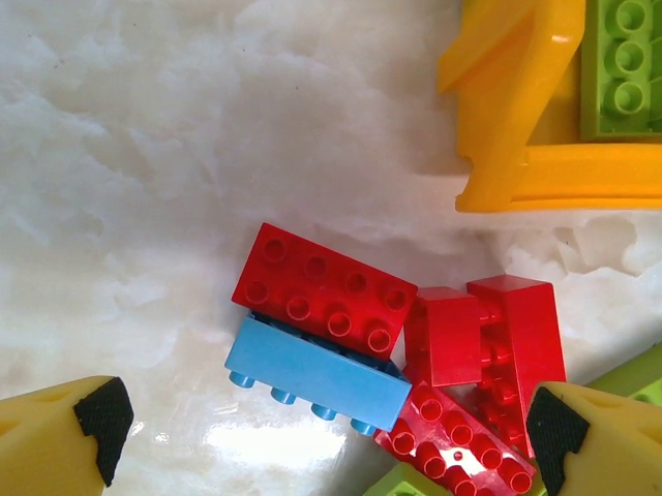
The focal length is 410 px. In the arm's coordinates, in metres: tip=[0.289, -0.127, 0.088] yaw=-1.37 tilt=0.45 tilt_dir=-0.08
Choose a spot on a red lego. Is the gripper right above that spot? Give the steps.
Red lego: pixel (326, 289)
Going straight down, the gripper lands at: (309, 348)
Error right in the image ~ 0.008 m
Error up in the image ~ 0.019 m
Image right, in the arm's axes = (cos(yaw), sin(yaw)) = (cos(-1.37), sin(-1.37)) = (0.199, -0.980)
Image up, in the arm's axes = (-sin(yaw), cos(yaw)) = (0.980, 0.199)
Move = error right * image right + error up * image up = 0.008 * (0.199, -0.980) + 0.019 * (0.980, 0.199) = (0.020, -0.004) m
Goal = tip + move = (0.289, -0.127) + (0.020, -0.004) = (0.309, -0.131) m
Distance to move = sqrt(0.020**2 + (-0.004)**2) = 0.02040 m
Lined up (within 0.02 m)? 0.02040 >= 0.02, so no
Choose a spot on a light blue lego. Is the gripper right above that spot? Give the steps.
Light blue lego: pixel (314, 374)
Going straight down, the gripper lands at: (309, 348)
Error right in the image ~ 0.002 m
Error up in the image ~ -0.009 m
Image right, in the arm's axes = (cos(yaw), sin(yaw)) = (cos(-1.37), sin(-1.37)) = (0.199, -0.980)
Image up, in the arm's axes = (-sin(yaw), cos(yaw)) = (0.980, 0.199)
Move = error right * image right + error up * image up = 0.002 * (0.199, -0.980) + (-0.009) * (0.980, 0.199) = (-0.008, -0.004) m
Goal = tip + move = (0.289, -0.127) + (-0.008, -0.004) = (0.281, -0.131) m
Distance to move = sqrt((-0.008)**2 + (-0.004)**2) = 0.009 m
Lined up (within 0.02 m)? 0.009 < 0.02, so yes
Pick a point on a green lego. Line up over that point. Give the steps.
Green lego: pixel (620, 61)
Going straight down, the gripper lands at: (309, 348)
Error right in the image ~ 0.129 m
Error up in the image ~ 0.113 m
Image right, in the arm's axes = (cos(yaw), sin(yaw)) = (cos(-1.37), sin(-1.37)) = (0.199, -0.980)
Image up, in the arm's axes = (-sin(yaw), cos(yaw)) = (0.980, 0.199)
Move = error right * image right + error up * image up = 0.129 * (0.199, -0.980) + 0.113 * (0.980, 0.199) = (0.136, -0.104) m
Goal = tip + move = (0.289, -0.127) + (0.136, -0.104) = (0.425, -0.231) m
Distance to move = sqrt(0.136**2 + (-0.104)**2) = 0.171 m
Lined up before moving (within 0.02 m)? 0.171 >= 0.02, so no
